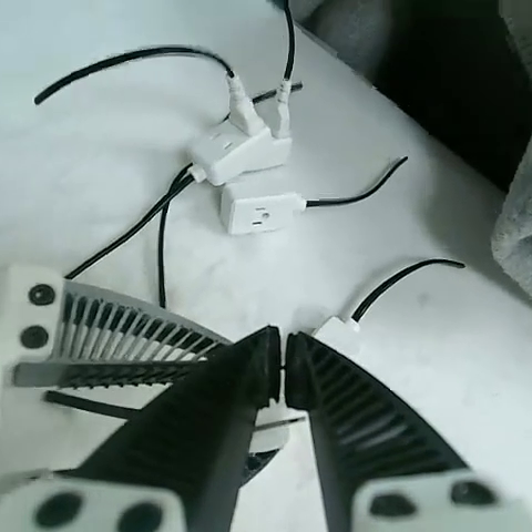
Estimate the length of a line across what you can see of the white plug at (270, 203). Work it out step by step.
True size ≈ 5.3 cm
Edge pixels: (221, 209), (302, 200)
Apparent size = √((302 - 221)² + (209 - 200)²) = 81 px
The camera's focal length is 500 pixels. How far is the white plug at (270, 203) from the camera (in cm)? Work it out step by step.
Distance from the camera = focal length × true size / apparent size = 500 × 5.3 / 81 = 32.7 cm
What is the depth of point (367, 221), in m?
0.357
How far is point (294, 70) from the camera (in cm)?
42.1
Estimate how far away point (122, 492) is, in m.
0.076
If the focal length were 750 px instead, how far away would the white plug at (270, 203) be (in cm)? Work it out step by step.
Distance from the camera = focal length × true size / apparent size = 750 × 5.3 / 81 = 49.1 cm
